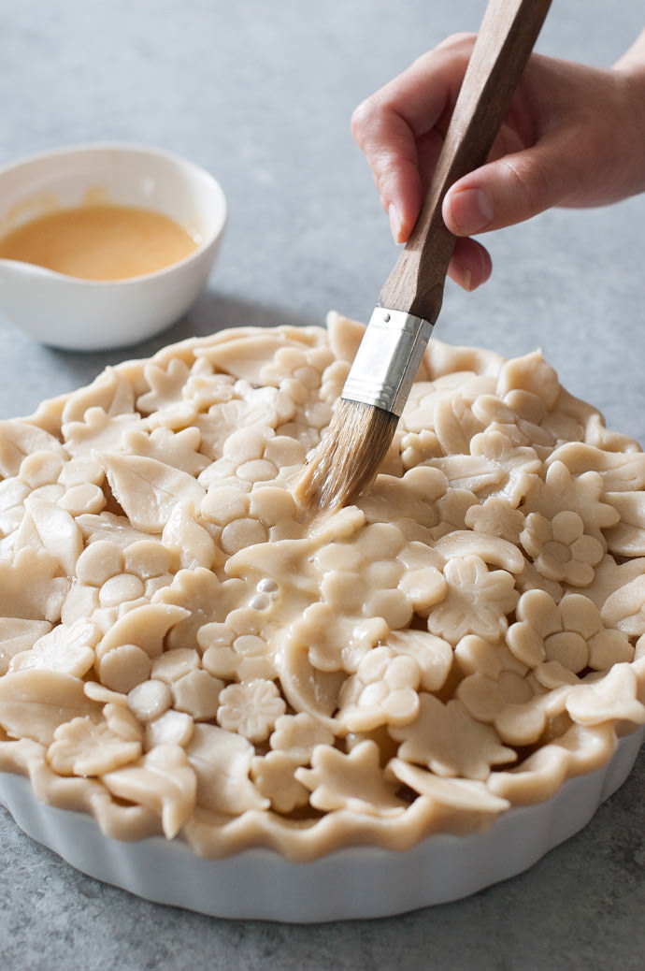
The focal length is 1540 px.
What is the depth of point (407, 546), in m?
0.567
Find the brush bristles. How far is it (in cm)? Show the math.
Pixel: (346, 456)
Opposite edges: (309, 509), (380, 408)
Span in pixels = sqrt((380 - 309)**2 + (509 - 408)**2) = 123 px
True span ~ 4.7 cm
Depth = focal length * true span / span in pixels = 1540 * 4.7 / 123 = 58.8 cm
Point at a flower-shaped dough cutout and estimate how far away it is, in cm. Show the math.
Pixel: (565, 633)
Opposite edges: (513, 623), (633, 649)
Span in pixels = sqrt((633 - 513)**2 + (649 - 623)**2) = 123 px
True span ~ 4.4 cm
Depth = focal length * true span / span in pixels = 1540 * 4.4 / 123 = 55.1 cm
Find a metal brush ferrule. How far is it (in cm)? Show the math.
Pixel: (388, 359)
Opposite edges: (368, 404), (408, 313)
Span in pixels = sqrt((408 - 368)**2 + (404 - 313)**2) = 99 px
True span ~ 3.8 cm
Depth = focal length * true span / span in pixels = 1540 * 3.8 / 99 = 59.1 cm
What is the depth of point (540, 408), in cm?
64.0
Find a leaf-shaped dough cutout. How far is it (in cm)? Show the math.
Pixel: (251, 353)
Opposite edges: (216, 365), (308, 341)
Span in pixels = sqrt((308 - 216)**2 + (365 - 341)**2) = 95 px
True span ~ 4.1 cm
Depth = focal length * true span / span in pixels = 1540 * 4.1 / 95 = 66.5 cm
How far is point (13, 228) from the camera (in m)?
0.808
